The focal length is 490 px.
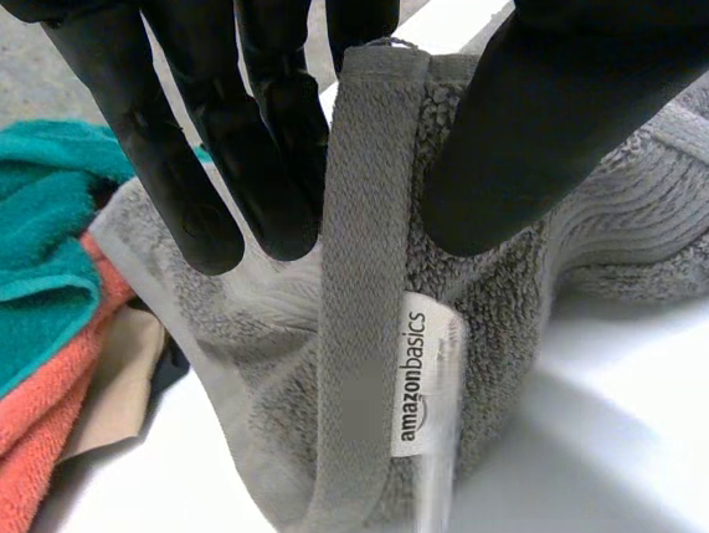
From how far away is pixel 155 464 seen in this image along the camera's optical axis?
24.2 cm

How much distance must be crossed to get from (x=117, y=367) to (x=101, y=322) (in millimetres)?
30

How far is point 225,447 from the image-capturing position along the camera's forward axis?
22.7cm

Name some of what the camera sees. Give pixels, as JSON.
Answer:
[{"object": "white label", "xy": [424, 374]}]

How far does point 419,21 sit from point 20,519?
66.9 centimetres

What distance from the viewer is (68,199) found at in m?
0.294

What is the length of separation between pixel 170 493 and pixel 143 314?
111mm

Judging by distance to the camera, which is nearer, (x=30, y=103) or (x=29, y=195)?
(x=29, y=195)

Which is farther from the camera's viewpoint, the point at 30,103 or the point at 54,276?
the point at 30,103

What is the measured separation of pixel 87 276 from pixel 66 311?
0.071 feet

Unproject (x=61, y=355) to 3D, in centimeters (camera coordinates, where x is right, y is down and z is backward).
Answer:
(-15.4, 4.7, -25.1)

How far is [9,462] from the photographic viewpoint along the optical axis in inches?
9.22

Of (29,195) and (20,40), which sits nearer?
(29,195)

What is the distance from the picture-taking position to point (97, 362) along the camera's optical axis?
28.2cm

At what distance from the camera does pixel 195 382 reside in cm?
27.5

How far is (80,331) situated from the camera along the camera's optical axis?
25.8cm

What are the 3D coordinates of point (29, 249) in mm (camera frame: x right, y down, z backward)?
(-182, -10, -267)

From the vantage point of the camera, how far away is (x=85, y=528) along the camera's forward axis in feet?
0.763
